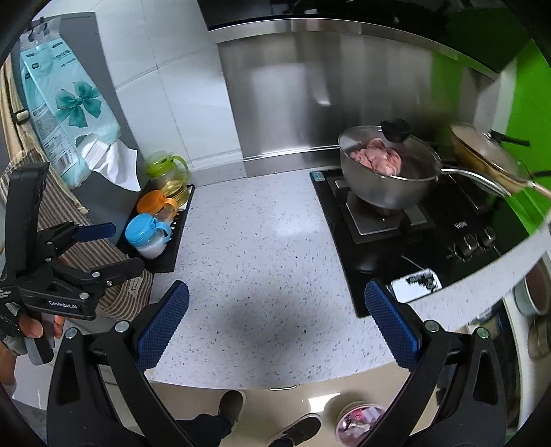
In this photo, does the black tray near (169, 251) lie less than 40 in from the point the shot was taken from?
[1] Yes
[2] No
[1]
How far apart, point to point, are the blue-lidded jar near (148, 236) and the black tray near (169, 251)?
[1] 5.1 in
[2] 2.8 in
[3] 1.6 in
[2]
Say which is nearer to the lens: the spot at (237, 191) or the green oil jug near (169, 175).
[1] the spot at (237, 191)
[2] the green oil jug near (169, 175)
[2]
How far back from the lens is the blue-lidded jar near (148, 236)?
[1] 16.0 in
[2] 30.3 in
[1]
How far back from the lens is the orange-lidded jar near (157, 203)?
[1] 18.1 in
[2] 34.1 in
[3] 64.2 in
[1]
Tell which is farther away: the spot at (237, 363) or the black stove near (430, 241).
[1] the black stove near (430, 241)
[2] the spot at (237, 363)
[1]
